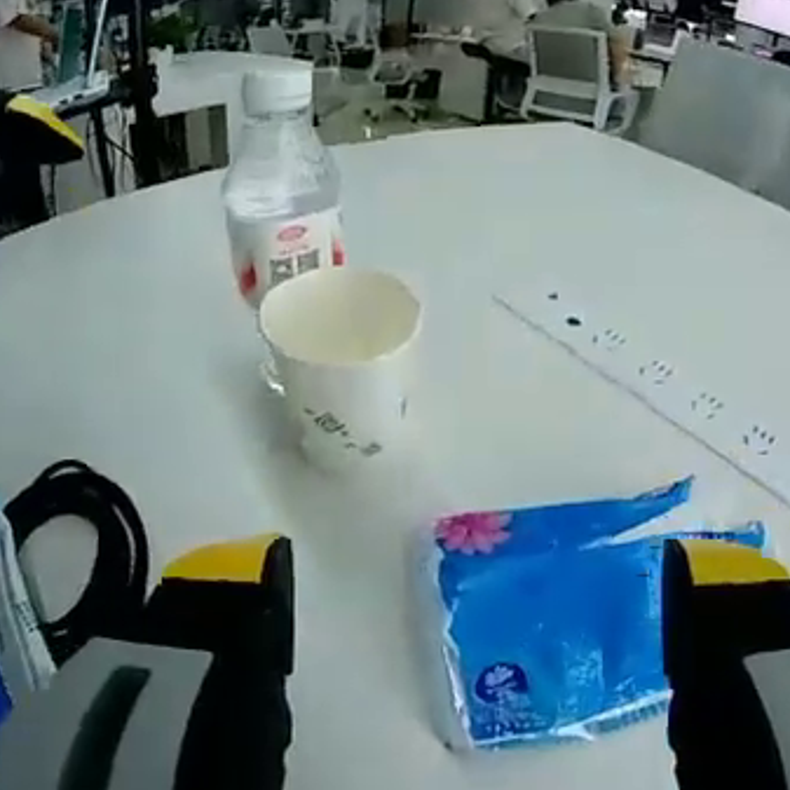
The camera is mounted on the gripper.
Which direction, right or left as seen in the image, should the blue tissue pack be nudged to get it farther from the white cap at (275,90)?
Right.

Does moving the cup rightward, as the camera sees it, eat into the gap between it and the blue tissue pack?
Yes.

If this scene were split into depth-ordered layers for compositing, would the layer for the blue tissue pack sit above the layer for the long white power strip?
Yes.

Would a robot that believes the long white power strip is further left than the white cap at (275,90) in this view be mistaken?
Yes.

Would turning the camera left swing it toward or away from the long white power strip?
Away from.

